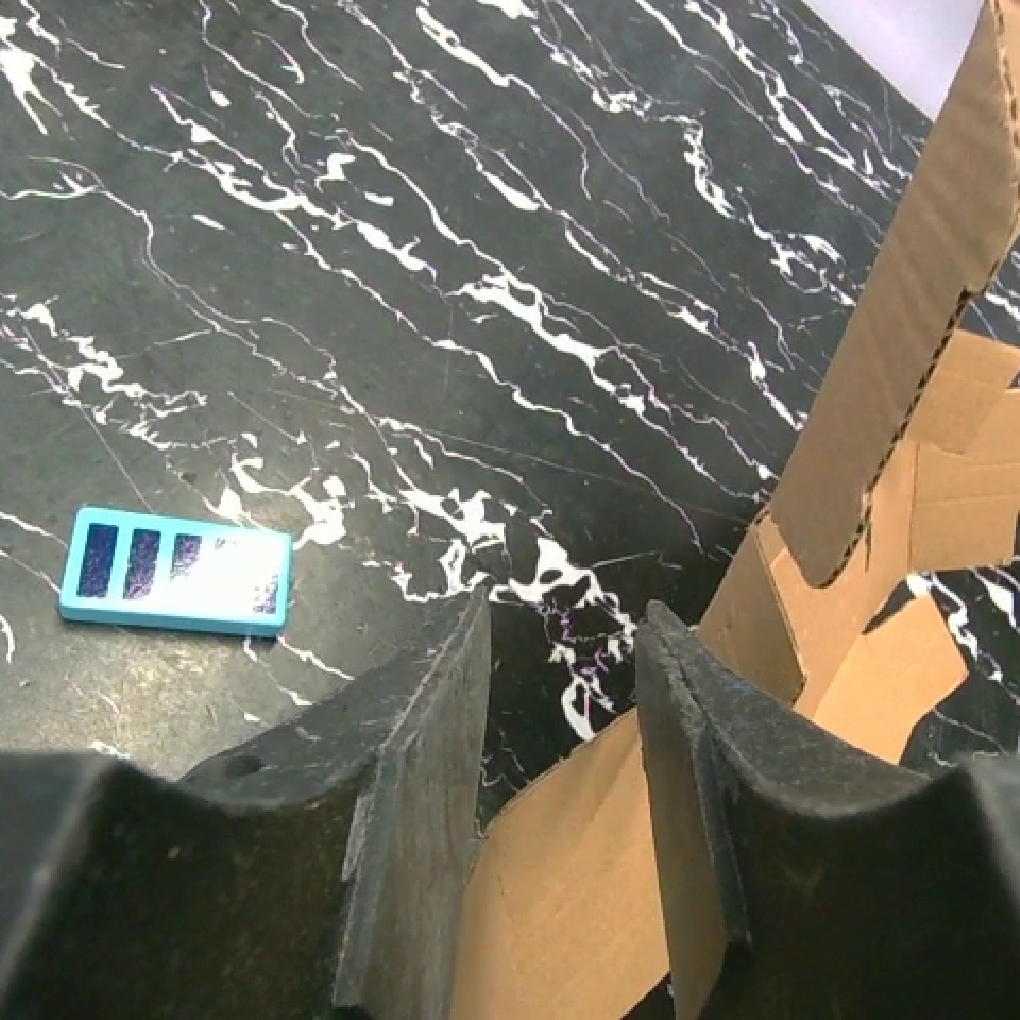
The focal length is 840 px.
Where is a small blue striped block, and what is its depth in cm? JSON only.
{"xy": [139, 568], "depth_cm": 22.6}
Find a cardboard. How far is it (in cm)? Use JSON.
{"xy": [908, 477], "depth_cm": 35.3}
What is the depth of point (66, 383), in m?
0.25
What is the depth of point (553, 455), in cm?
32.5
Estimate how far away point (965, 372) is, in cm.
30.4
